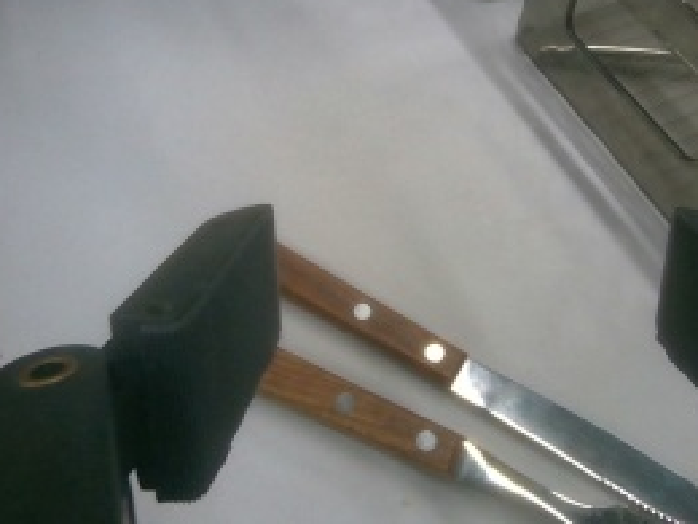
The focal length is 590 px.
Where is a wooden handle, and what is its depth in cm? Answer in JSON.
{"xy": [299, 382], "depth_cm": 17.8}
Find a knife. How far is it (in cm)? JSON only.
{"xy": [651, 490], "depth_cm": 17.8}
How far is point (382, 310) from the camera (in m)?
0.196
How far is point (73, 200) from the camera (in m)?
0.222
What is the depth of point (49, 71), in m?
0.256
